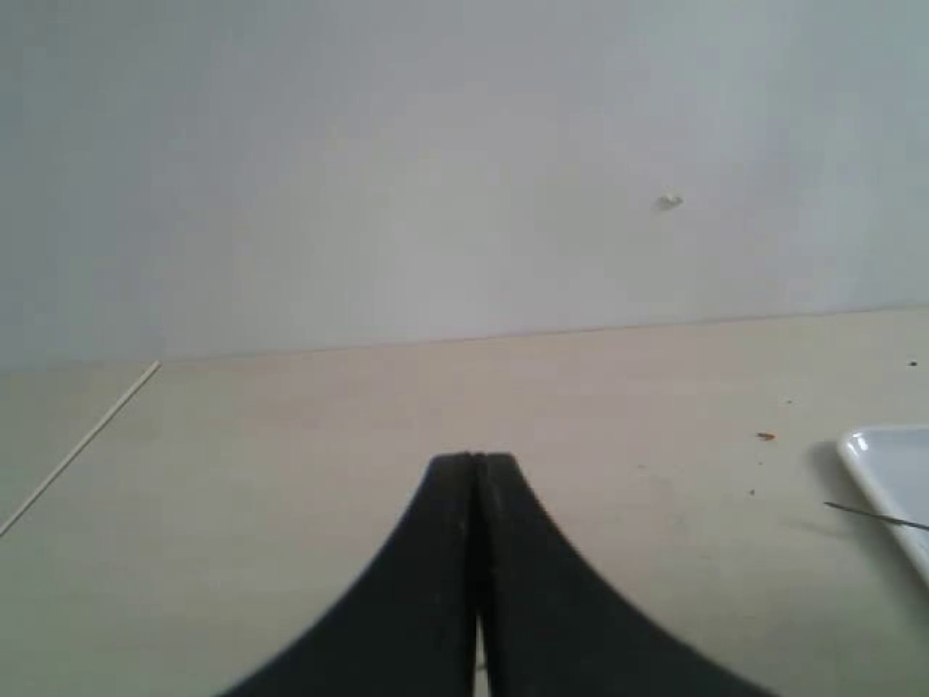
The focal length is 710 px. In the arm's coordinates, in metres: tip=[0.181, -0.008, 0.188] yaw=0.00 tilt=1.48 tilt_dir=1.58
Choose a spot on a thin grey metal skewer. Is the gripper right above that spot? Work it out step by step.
Thin grey metal skewer: pixel (889, 519)
Spot straight below the gripper: below the image
Offset right in the image ≈ 0.231 m
Offset up in the image ≈ 0.231 m
Image right, in the arm's axes = (cos(yaw), sin(yaw)) = (cos(0.00), sin(0.00)) = (1.000, 0.000)
Image up, in the arm's axes = (-sin(yaw), cos(yaw)) = (0.000, 1.000)
Move = offset right × image right + offset up × image up = 0.231 × (1.000, 0.000) + 0.231 × (0.000, 1.000) = (0.231, 0.231) m
New position = tip + move = (0.181, -0.008) + (0.231, 0.231) = (0.412, 0.223) m
Distance to move = √(0.231² + 0.231²) = 0.327 m
Lined up (within 0.02 m)? 0.327 ≥ 0.02, so no
